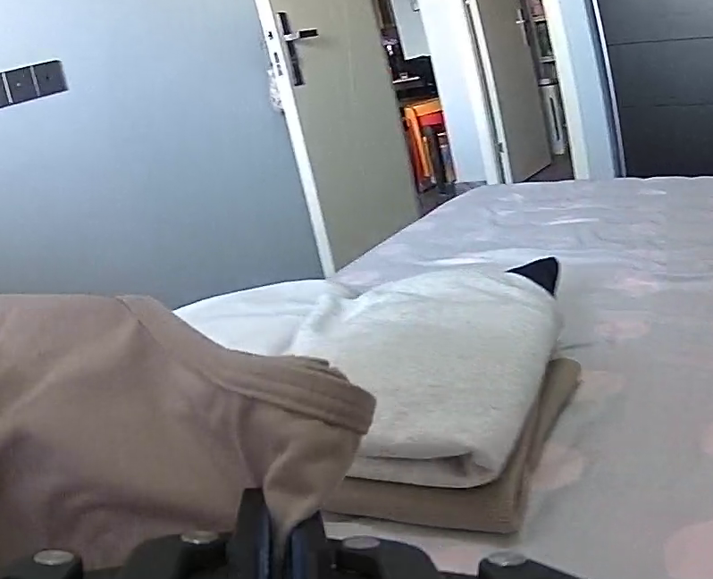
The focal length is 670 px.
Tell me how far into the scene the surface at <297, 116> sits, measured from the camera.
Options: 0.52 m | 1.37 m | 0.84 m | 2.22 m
2.22 m
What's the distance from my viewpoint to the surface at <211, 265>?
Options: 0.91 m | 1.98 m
1.98 m
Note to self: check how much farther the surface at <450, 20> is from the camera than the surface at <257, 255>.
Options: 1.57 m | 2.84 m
1.57 m
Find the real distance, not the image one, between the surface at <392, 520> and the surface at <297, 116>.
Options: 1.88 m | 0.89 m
1.88 m
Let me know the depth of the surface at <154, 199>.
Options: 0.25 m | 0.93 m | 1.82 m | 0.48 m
1.82 m
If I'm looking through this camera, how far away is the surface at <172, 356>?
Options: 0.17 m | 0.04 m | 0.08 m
0.17 m
